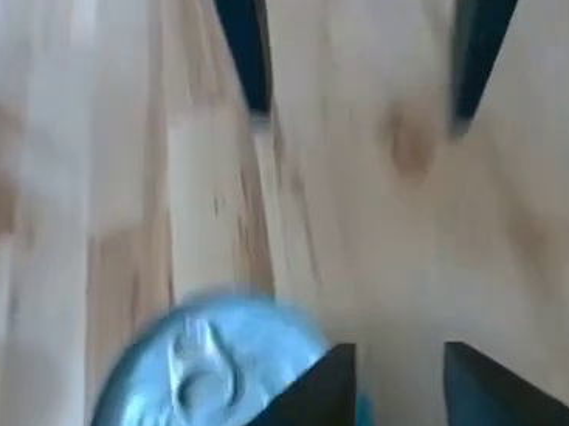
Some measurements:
Sideways adjustment for the albacore tuna tin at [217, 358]? Roughly is fine. Answer in a sentence.
Answer:
The off-center distance of the albacore tuna tin from the gripper centerline is 0.05 meters left.
In the approach direction, what's the distance between the fingertips and the albacore tuna tin? Roughly is fine. Answer in a sentence.
Answer:
The fingertips would draw level with the albacore tuna tin after a forward move of 0.04 meters.
